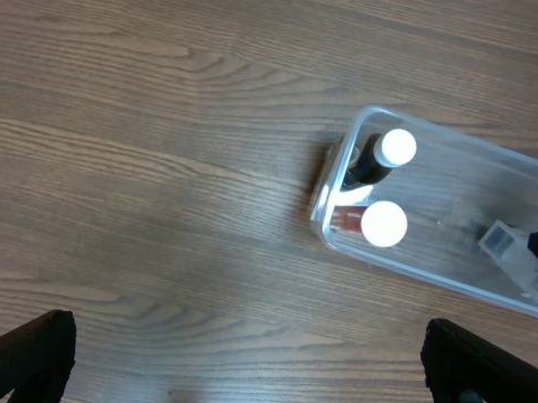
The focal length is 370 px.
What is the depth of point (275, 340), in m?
0.402
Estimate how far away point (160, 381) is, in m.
0.393
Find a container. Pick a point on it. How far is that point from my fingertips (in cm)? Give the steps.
Where the fingertips would meet: pixel (244, 331), depth ≈ 9.5 cm
Container: pixel (469, 185), depth ≈ 42.3 cm
Forward = object depth - fingertip depth = 42.3 - 9.5 = 32.8 cm
Right of the fingertips ≈ 25.9 cm
Down from the fingertips ≈ -5.4 cm
Total distance = √(forward² + right² + down²) = √(32.8² + 25.9² + (-5.4)²) = 42.1 cm
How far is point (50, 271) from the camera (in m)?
0.390
